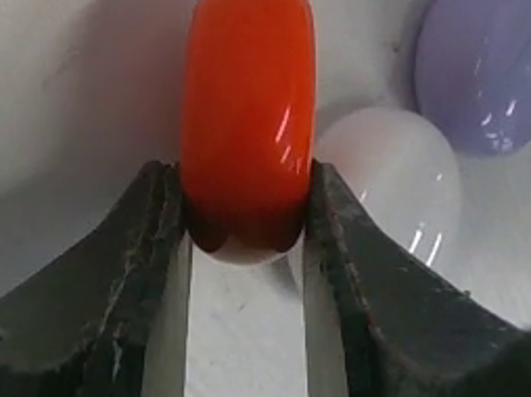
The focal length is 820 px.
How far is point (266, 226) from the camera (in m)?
0.122
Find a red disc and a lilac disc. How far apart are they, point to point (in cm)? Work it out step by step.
Red disc: pixel (249, 92), depth ≈ 11.9 cm
Lilac disc: pixel (486, 55), depth ≈ 19.5 cm
Difference across the image ≈ 5.7 cm
Depth difference = 19.5 − 11.9 = 7.6 cm
Distance = √(difference across the image² + depth difference²) = √(5.7² + 7.6²) = 9.5 cm
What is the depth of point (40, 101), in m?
0.137
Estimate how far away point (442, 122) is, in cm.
19.9
